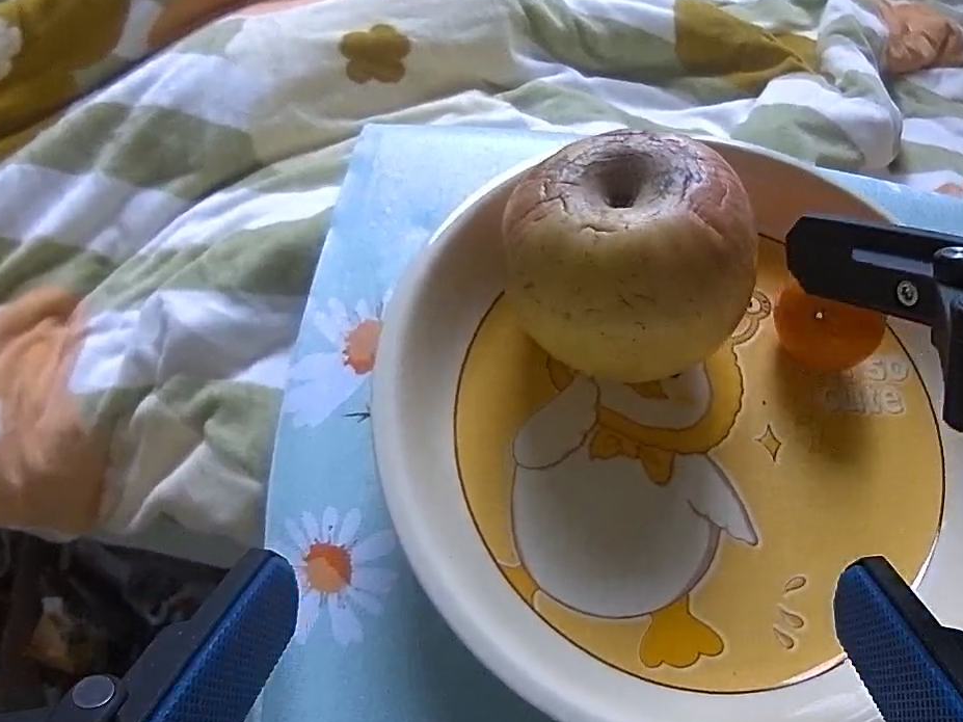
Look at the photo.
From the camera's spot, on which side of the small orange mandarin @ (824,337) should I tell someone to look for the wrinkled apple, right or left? Left
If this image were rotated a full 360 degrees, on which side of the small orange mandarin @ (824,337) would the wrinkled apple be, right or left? Left
